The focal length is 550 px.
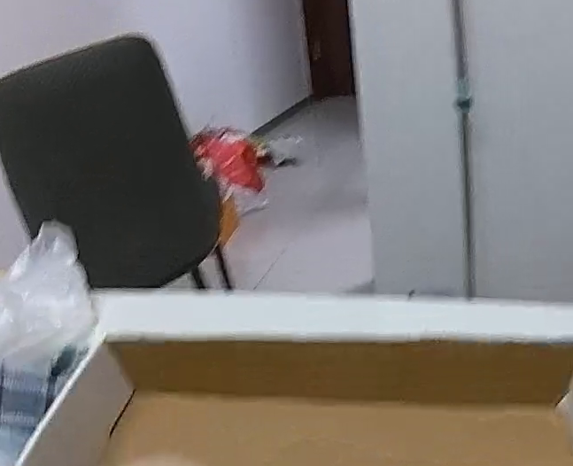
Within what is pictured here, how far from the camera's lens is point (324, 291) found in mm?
1799

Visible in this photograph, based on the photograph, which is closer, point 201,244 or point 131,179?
point 131,179

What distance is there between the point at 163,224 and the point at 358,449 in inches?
36.35

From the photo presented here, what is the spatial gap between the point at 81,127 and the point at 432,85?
0.752 metres

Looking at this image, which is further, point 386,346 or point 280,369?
point 280,369

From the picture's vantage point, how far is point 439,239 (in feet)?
4.412

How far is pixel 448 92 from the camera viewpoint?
1.177 meters

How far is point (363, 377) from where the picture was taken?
24.4cm

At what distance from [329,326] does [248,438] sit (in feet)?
0.351

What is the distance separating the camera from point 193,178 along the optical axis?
1.125m

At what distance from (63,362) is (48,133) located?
2.404 feet

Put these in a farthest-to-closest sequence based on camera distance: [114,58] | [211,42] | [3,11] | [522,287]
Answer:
[211,42] > [3,11] > [522,287] > [114,58]

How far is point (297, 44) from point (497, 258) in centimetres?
302.5

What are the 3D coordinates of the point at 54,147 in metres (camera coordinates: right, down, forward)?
(-0.425, -0.170, 0.930)

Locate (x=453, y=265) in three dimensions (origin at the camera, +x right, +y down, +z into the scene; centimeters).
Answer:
(43.0, 7.8, 136.2)

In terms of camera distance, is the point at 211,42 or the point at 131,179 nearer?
the point at 131,179

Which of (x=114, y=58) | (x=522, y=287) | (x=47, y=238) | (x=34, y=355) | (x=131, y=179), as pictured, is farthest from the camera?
(x=522, y=287)

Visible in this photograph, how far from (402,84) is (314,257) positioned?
0.927 m

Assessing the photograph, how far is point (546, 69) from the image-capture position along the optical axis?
105.9cm

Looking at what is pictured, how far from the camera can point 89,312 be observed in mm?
381

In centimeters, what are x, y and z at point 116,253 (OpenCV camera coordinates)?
(-34.4, 3.1, 106.8)

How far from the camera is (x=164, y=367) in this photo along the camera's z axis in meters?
0.272

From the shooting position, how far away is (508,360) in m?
0.219
